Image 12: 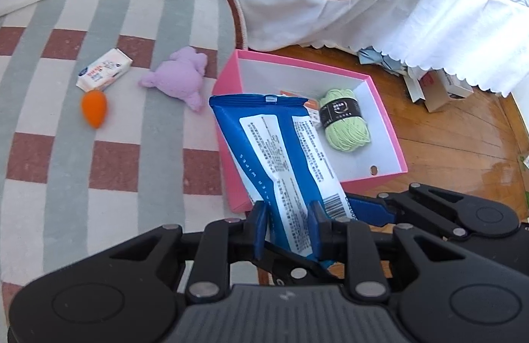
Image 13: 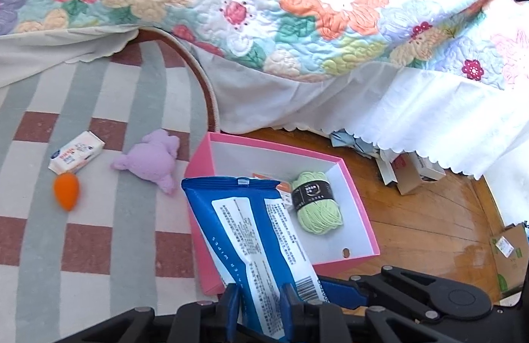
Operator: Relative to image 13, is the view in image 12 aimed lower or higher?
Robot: lower
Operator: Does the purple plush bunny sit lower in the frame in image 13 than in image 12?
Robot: yes
